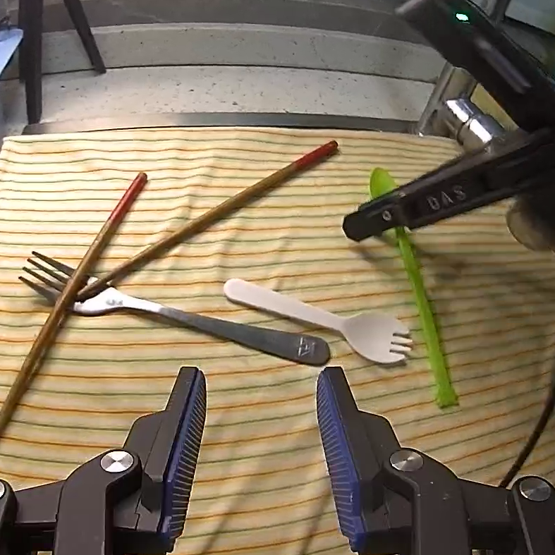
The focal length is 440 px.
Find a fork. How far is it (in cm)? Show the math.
Pixel: (381, 338)
Edges: (258, 285), (408, 350)
Apparent size = √((408 − 258)² + (350 − 285)²) = 163 px
Real size ≈ 9.7 cm
Distance = focal length × real size / apparent size = 440 × 9.7 / 163 = 26.2 cm
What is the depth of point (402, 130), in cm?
42.6
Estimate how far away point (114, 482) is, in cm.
7.2
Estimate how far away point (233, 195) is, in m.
0.293
